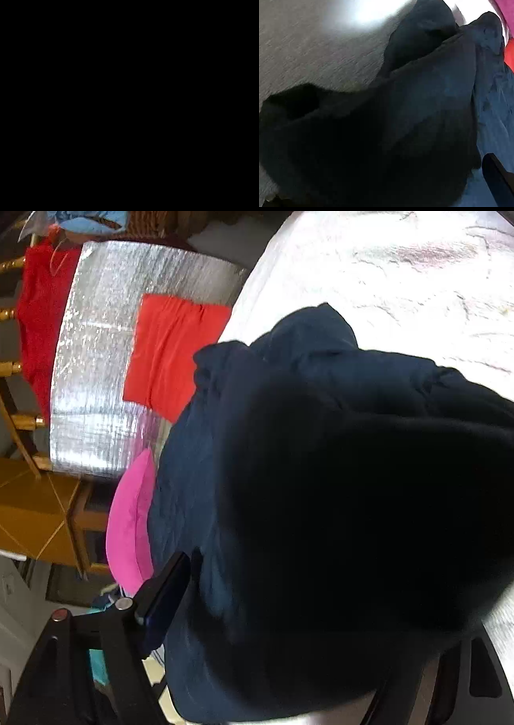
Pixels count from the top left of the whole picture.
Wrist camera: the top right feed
Looking at this photo, what's the depth of the surface at column 287, row 48?
The surface at column 287, row 48 sits about 9.2 cm away.

So how far away from us is the white bed at column 296, row 29 in this picture?
About 9.5 cm from the camera.

Which is the far one, the surface at column 391, row 29 or the surface at column 284, row 84?
The surface at column 391, row 29 is farther.

Compute the depth of the surface at column 358, row 0 in camera coordinates.
That's 12.8 cm.

How far would I have to move to get from the surface at column 287, row 48 to the white bed at column 296, row 29 in a straight line?
~1.5 cm

distance from camera to the surface at column 332, row 31?
Around 11.3 cm.

